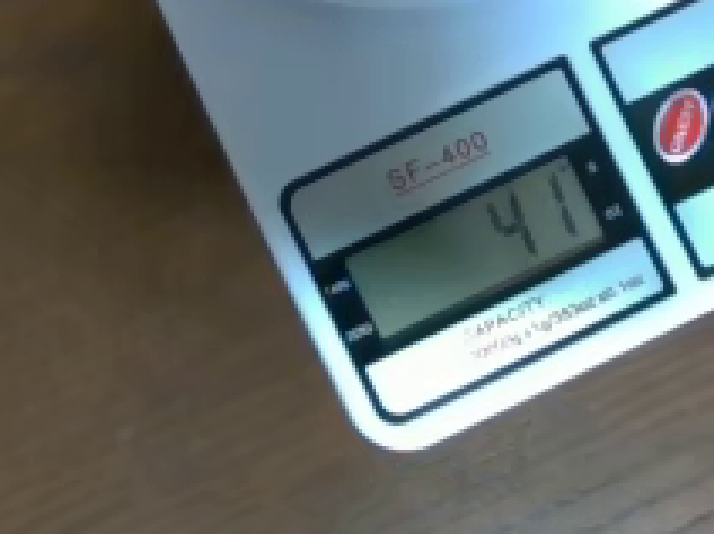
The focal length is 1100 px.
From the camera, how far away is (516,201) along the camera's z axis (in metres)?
0.23

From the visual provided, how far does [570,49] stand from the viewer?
0.752 ft

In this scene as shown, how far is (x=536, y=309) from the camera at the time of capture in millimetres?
229

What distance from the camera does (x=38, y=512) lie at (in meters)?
0.25

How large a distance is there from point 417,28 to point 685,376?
0.317 ft

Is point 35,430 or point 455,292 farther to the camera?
point 35,430

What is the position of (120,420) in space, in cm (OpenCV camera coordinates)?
(-5.3, 3.4, 25.2)

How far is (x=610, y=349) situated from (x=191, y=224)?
9.8 centimetres

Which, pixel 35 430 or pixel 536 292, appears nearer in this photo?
pixel 536 292

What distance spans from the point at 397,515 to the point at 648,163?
0.09 meters

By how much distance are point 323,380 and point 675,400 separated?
3.09 inches

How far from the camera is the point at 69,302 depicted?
25.6 centimetres

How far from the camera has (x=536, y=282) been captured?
229mm

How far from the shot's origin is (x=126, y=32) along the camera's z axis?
0.854 ft

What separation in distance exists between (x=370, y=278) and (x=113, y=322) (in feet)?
0.21

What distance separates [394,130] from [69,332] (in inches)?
3.48

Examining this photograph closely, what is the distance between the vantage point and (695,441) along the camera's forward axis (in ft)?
0.79

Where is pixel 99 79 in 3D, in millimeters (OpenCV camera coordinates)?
(-60, -44, 260)

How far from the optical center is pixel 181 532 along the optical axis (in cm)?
24.9

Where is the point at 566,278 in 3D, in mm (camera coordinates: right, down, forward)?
(44, 2, 229)
